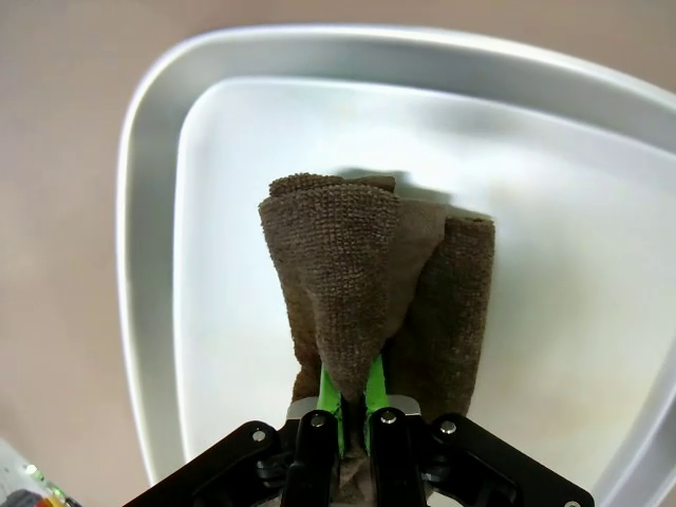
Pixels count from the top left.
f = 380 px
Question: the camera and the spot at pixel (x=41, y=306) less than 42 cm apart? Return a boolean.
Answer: true

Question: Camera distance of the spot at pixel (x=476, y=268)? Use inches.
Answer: I'd say 5.2 in.

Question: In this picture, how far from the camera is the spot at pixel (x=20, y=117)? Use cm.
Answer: It's 20.6 cm away.

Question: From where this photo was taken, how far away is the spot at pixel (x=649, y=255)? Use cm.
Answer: I'd estimate 12.1 cm.

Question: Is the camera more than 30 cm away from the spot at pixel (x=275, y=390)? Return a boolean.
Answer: false

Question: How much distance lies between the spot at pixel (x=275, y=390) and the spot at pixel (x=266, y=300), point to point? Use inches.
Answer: Roughly 1.9 in.

